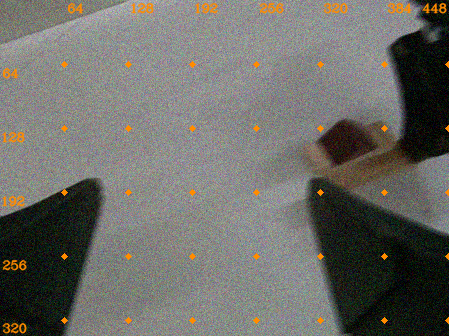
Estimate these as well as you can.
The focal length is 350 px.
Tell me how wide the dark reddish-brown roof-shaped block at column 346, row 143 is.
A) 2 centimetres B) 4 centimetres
B
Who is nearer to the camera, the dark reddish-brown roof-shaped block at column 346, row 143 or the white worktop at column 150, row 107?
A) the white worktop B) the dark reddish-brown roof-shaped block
B
